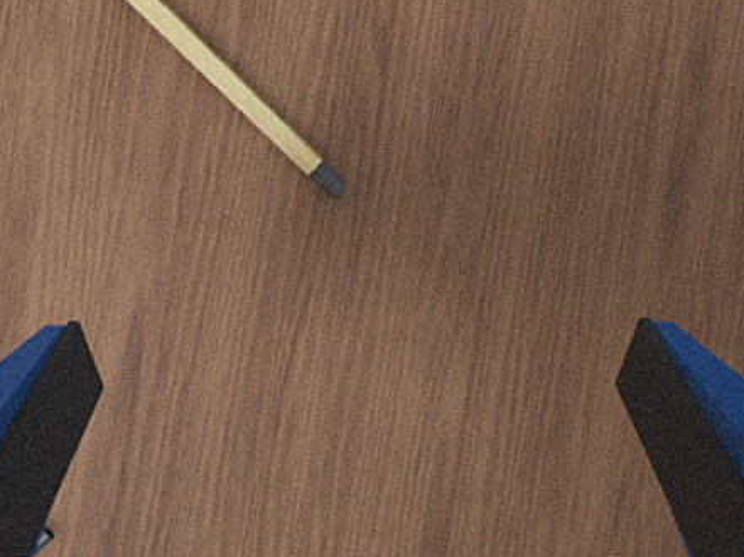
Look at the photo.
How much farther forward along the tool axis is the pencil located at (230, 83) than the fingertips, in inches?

4.9 in

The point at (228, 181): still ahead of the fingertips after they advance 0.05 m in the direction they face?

Yes

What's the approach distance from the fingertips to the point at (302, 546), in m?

0.043 m

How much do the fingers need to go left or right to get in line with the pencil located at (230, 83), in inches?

1.7 in to the left

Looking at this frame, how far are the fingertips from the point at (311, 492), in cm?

13.8 cm

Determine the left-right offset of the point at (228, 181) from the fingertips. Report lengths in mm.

45 mm to the left

